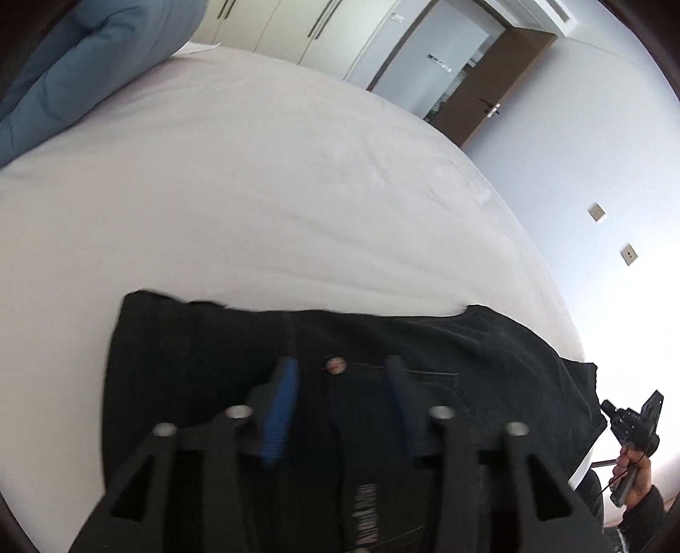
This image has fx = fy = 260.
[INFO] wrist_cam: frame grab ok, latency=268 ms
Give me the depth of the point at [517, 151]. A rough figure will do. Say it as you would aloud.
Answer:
One hundred fifty-seven centimetres.
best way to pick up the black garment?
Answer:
Pinch a fold or edge and lift slowly.
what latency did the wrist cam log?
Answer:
268 ms
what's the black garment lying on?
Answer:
It's lying on a white sheet that looks like it covers a bed.
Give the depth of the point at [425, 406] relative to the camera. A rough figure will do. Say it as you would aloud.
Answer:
Eight centimetres.
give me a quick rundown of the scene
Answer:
Looks like a bedroom seen through a wide-angle camera, with a dark garment spread on a white surface and something blue and padded in the top left corner. There are pale cabinets and an open brown door at the back, and wall plates on the right. At the right edge a hand is holding a dark handheld device, and the gripper's jaws are blurry in the foreground.
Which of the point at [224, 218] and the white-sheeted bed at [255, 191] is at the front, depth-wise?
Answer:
The point at [224, 218].
